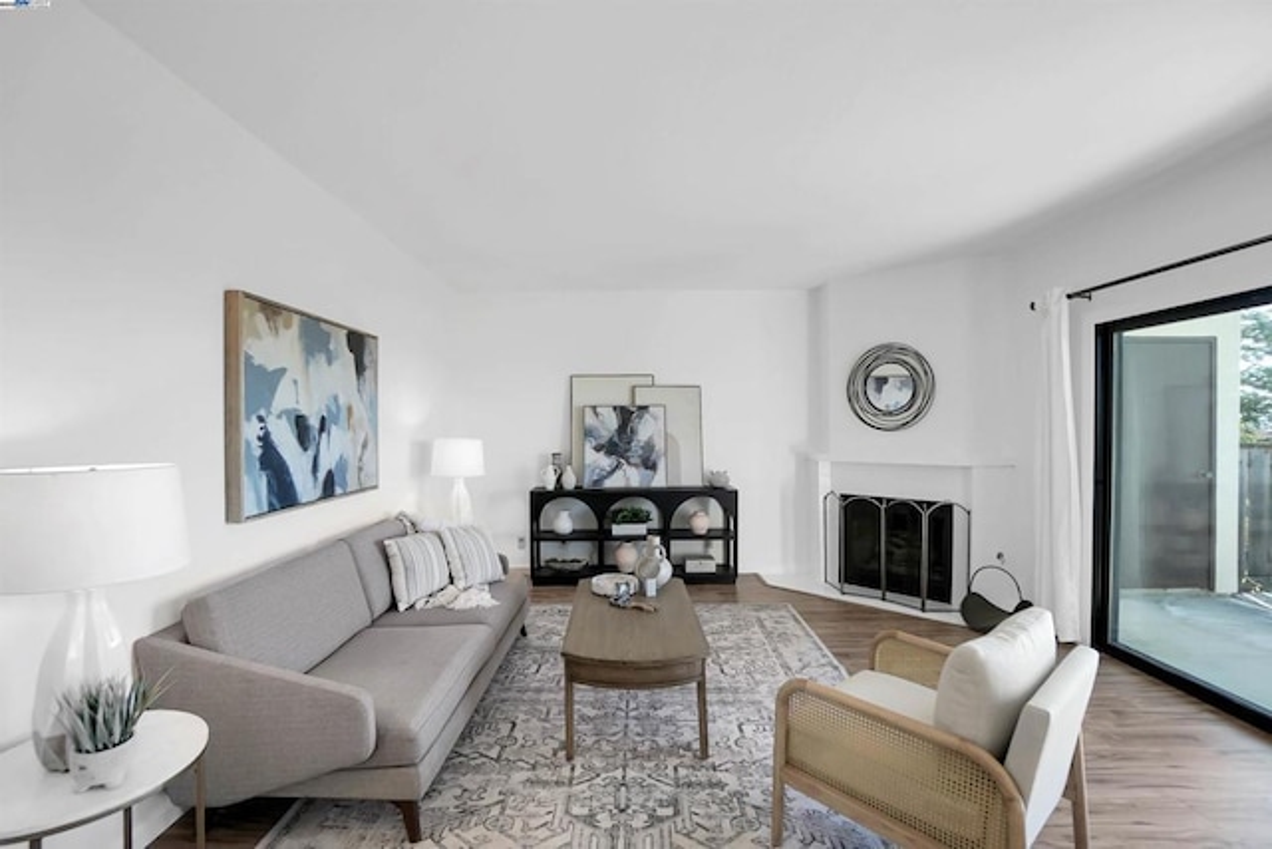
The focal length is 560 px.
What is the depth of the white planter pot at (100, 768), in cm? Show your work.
Endpoints: (68, 758), (131, 758)
Physical size ≈ 14.2 cm
Apparent size = 131 - 68 = 63 px
Depth = focal length · physical size / apparent size = 560 · 14.2 / 63 = 126.2 cm
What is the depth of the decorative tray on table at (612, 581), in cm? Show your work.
Endpoints: (590, 587), (638, 582)
Physical size ≈ 27.7 cm
Apparent size = √((638 - 590)² + (587 - 582)²) = 48 px
Depth = focal length · physical size / apparent size = 560 · 27.7 / 48 = 323.2 cm
